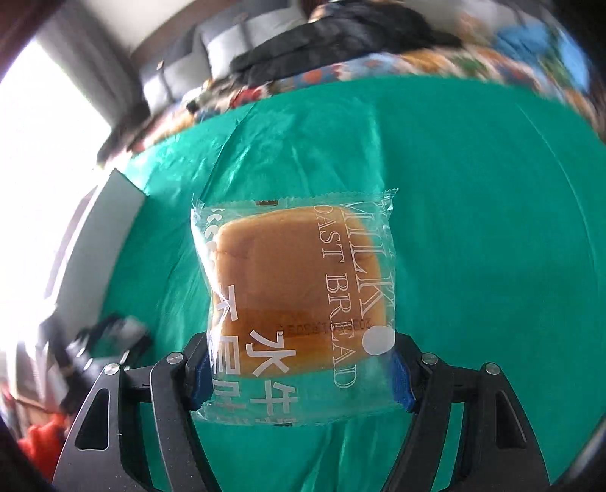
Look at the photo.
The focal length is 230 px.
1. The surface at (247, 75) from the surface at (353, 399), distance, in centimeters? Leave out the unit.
100.3
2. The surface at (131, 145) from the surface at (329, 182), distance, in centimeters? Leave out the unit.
127.7
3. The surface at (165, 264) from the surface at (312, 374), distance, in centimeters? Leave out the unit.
28.3
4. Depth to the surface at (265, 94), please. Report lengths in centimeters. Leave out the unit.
63.3
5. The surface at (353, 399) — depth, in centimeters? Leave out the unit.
7.8
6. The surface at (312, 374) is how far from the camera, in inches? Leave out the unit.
3.2
